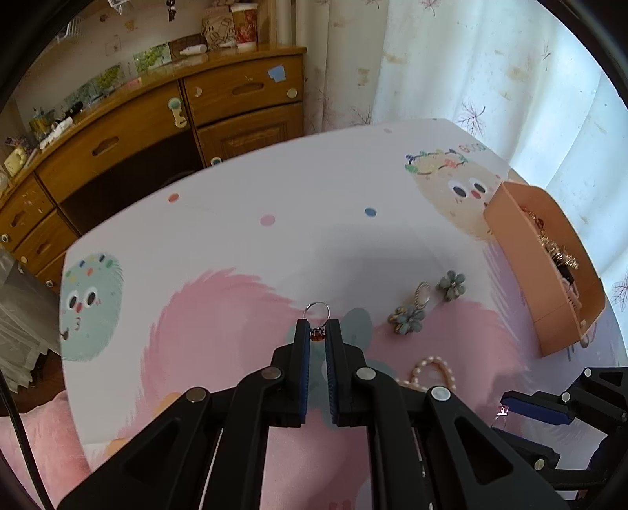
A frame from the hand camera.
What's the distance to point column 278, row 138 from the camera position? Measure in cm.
69.2
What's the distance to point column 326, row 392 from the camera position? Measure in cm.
13.3
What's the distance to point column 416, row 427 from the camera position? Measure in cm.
6.4
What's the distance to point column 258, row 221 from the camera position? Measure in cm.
20.1
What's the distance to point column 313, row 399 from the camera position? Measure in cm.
13.1
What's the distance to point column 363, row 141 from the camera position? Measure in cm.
27.8
